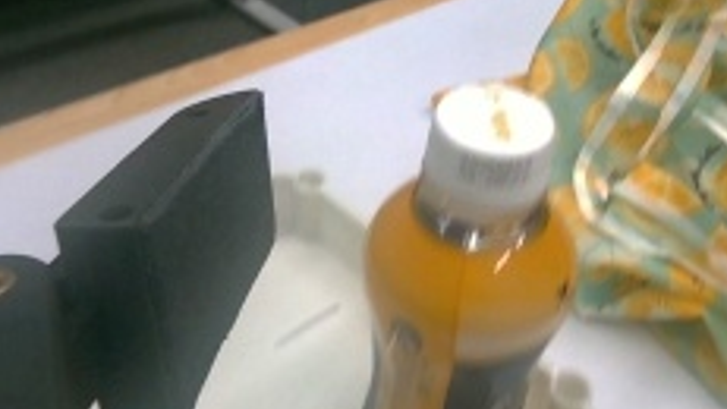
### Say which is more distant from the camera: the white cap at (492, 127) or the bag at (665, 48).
The bag.

